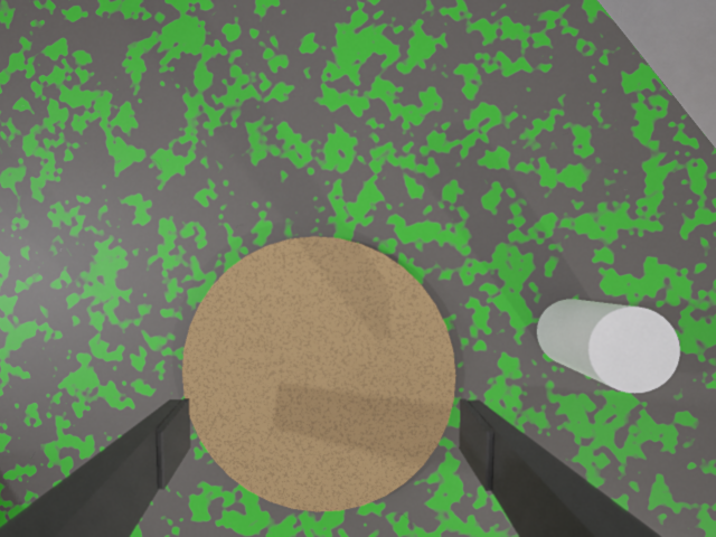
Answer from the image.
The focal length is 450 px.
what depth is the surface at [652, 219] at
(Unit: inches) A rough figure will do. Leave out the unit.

7

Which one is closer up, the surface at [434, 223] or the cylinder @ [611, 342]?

cylinder @ [611, 342]

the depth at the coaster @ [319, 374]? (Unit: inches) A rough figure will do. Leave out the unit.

6

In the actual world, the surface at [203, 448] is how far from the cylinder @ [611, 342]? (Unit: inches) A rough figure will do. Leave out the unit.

6

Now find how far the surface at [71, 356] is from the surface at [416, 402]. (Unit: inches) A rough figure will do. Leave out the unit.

5

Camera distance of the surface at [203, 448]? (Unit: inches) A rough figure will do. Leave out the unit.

7

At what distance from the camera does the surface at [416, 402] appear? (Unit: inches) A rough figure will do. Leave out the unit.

6

